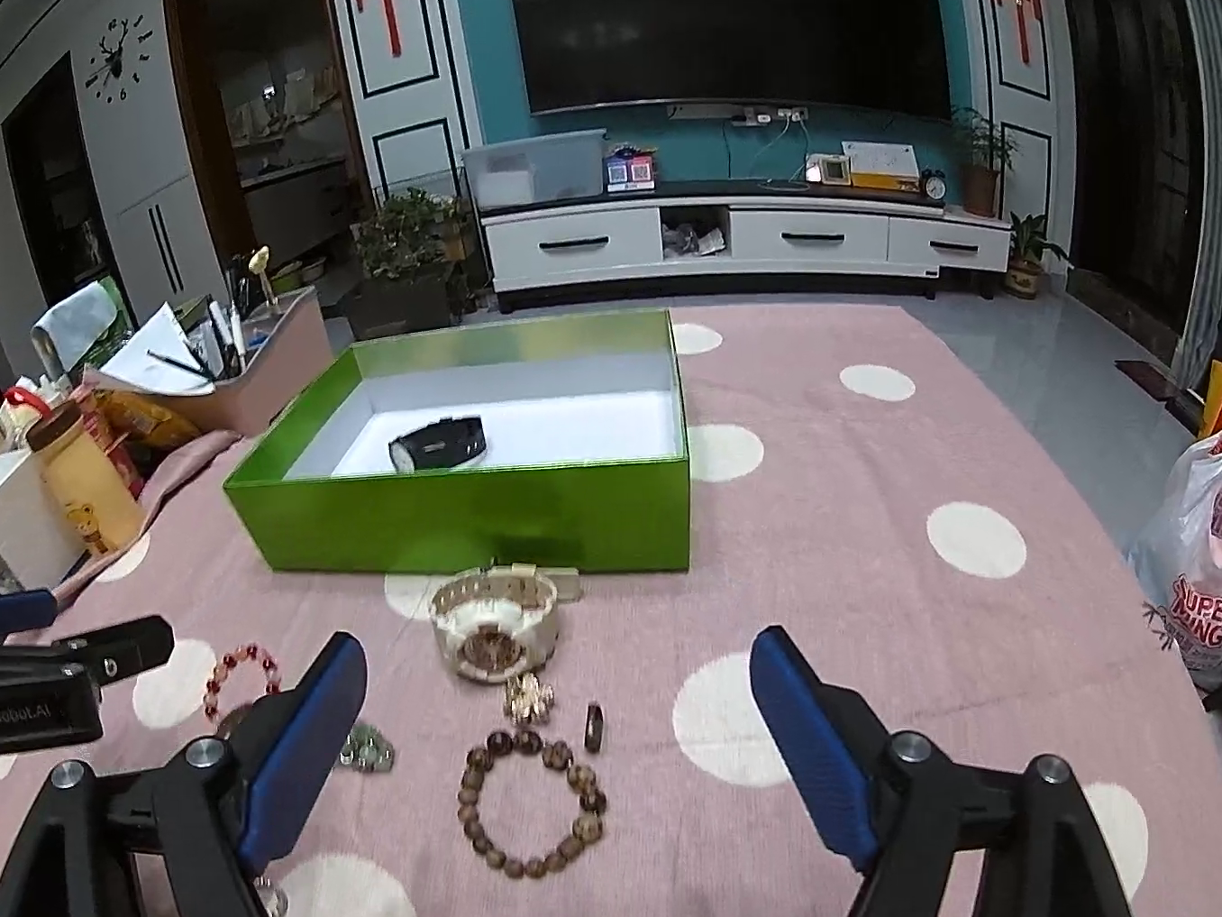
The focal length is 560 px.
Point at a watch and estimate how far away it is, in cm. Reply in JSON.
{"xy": [442, 444], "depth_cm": 42.2}
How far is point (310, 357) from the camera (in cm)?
58.6
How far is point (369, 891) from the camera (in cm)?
17.2
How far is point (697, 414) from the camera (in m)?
0.417
